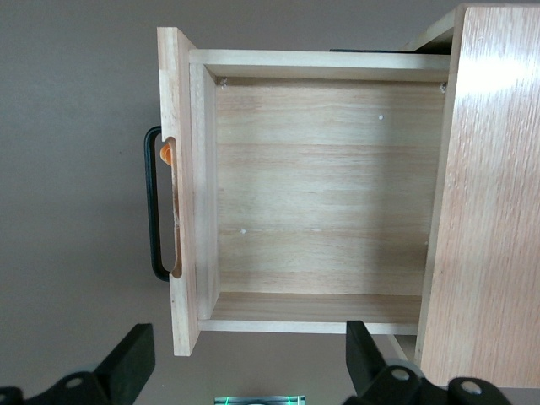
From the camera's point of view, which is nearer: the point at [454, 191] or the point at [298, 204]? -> The point at [454, 191].
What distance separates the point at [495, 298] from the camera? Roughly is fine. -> Roughly 29cm.
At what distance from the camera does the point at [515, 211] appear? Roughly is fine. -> Roughly 27cm.
